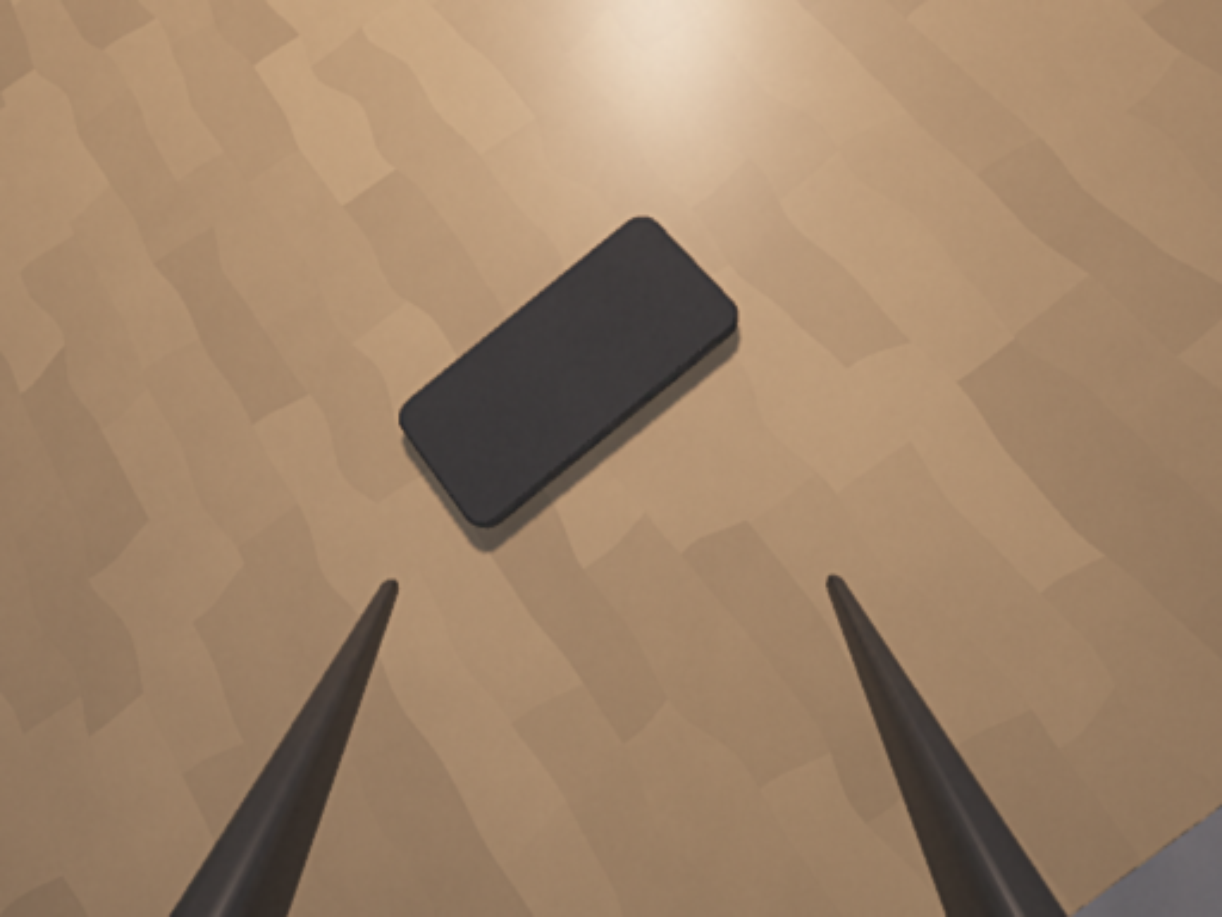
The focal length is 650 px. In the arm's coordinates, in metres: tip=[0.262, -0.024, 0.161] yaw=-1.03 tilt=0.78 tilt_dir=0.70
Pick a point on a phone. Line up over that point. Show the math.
Phone: pixel (566, 371)
Going straight down, the gripper lands at: (660, 586)
Error right in the picture ≈ -0.037 m
Error up in the picture ≈ 0.091 m
Picture right, in the arm's axes = (cos(yaw), sin(yaw)) = (cos(-1.03), sin(-1.03)) = (0.515, -0.857)
Picture up, in the arm's axes = (-sin(yaw), cos(yaw)) = (0.857, 0.515)
Move = error right * picture right + error up * picture up = -0.037 * (0.515, -0.857) + 0.091 * (0.857, 0.515) = (0.059, 0.079) m
Goal = tip + move = (0.262, -0.024) + (0.059, 0.079) = (0.321, 0.055) m
Distance to move = sqrt(0.059^2 + 0.079^2) = 0.099 m
Already lined up (within 0.02 m)? 0.099 >= 0.02, so no
